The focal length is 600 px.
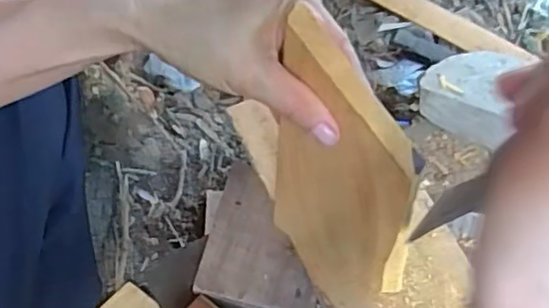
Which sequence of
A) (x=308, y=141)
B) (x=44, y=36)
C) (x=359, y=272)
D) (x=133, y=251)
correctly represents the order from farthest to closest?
(x=133, y=251) → (x=359, y=272) → (x=308, y=141) → (x=44, y=36)

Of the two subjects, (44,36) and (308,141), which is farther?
(308,141)

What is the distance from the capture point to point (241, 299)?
48.5 cm

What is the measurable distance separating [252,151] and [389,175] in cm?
17.2

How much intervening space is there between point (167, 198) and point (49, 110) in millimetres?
322

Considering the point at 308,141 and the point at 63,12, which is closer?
the point at 63,12

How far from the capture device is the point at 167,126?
72.8 centimetres

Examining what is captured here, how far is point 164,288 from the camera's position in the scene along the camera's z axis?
53.7cm

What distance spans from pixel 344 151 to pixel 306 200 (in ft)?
0.244

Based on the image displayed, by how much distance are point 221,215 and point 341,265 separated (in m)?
0.137

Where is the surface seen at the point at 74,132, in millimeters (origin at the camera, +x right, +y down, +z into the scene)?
(-136, -14, 408)

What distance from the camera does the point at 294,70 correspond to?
12.65 inches

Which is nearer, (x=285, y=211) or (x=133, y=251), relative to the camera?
(x=285, y=211)

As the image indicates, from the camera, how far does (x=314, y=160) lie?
392 mm

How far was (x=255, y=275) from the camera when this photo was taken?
0.497m

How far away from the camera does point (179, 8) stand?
0.309 meters

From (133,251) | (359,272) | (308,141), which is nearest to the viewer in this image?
(308,141)

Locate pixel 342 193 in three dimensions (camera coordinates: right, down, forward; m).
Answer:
(0.045, 0.027, 0.392)

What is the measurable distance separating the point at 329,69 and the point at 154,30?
0.297 ft

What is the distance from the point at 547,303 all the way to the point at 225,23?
22.3cm

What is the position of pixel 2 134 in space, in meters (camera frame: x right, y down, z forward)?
(-0.165, -0.011, 0.365)

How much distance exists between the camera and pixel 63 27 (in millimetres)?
308

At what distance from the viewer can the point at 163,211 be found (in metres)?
0.675
